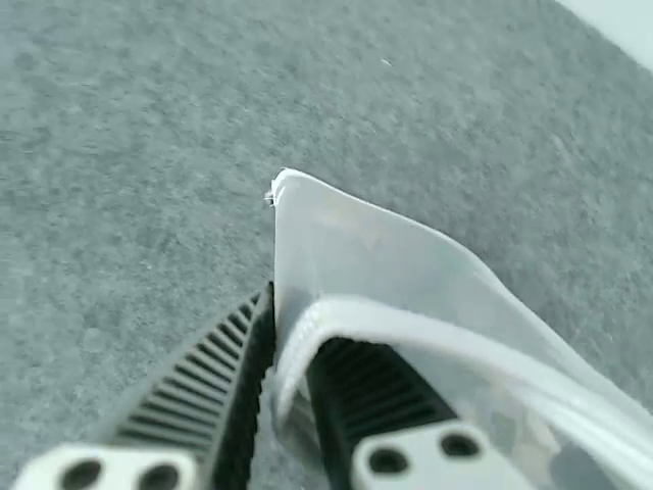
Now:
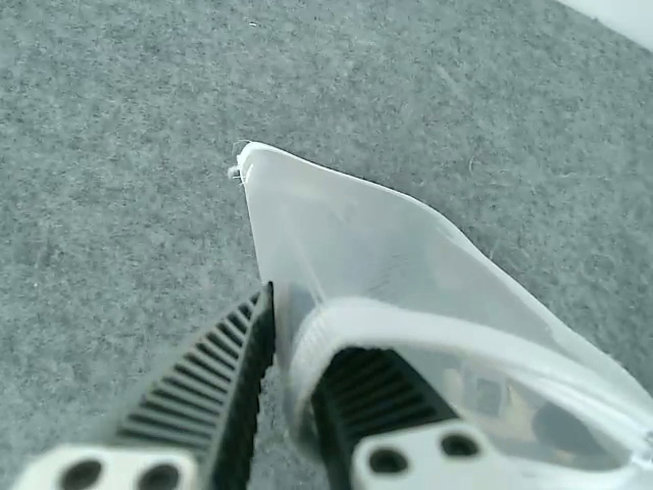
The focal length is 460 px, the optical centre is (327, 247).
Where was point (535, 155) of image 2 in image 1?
[634, 242]
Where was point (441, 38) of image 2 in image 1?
[561, 108]
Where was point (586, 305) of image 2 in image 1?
out of view
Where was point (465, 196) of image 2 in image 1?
[561, 269]
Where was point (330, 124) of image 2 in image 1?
[440, 171]
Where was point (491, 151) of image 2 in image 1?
[592, 229]
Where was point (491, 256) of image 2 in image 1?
[576, 334]
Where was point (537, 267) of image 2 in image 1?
[620, 355]
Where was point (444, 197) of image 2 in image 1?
[539, 265]
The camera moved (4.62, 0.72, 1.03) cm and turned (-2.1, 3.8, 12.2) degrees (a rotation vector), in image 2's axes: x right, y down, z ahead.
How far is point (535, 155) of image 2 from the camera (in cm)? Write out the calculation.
In image 1: (634, 242)
Lens distortion: small
Without the rotation = (634, 242) rotated by (2.1, -3.8, -12.2) degrees = (584, 167)
Disparity in x = 584 - 535 = 49 px
Pixels from centre = 584 - 327 = 257 px
Depth = (focal length * move right - pixels from centre * move ahead) / disparity = (460 * 4.62 - 257 * 1.03) / 49 = (2125.2 - 264.71) / 49 = 1860.49 / 49 = 38.0 cm
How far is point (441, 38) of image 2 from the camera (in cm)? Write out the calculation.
In image 1: (561, 108)
Lens distortion: small
Without the rotation = (561, 108) rotated by (2.1, -3.8, -12.2) degrees = (491, 51)
Disparity in x = 491 - 441 = 50 px
Pixels from centre = 491 - 327 = 164 px
Depth = (focal length * move right - pixels from centre * move ahead) / disparity = (460 * 4.62 - 164 * 1.03) / 50 = (2125.2 - 168.92) / 50 = 1956.28 / 50 = 39.1 cm
